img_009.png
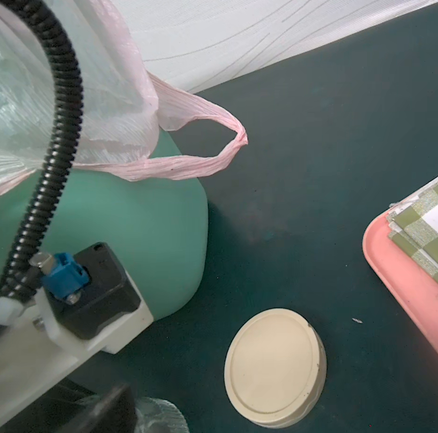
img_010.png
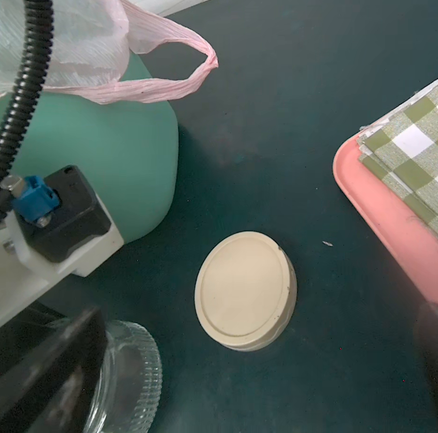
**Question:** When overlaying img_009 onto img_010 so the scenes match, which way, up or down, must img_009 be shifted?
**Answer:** up

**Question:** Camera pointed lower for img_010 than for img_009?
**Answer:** yes

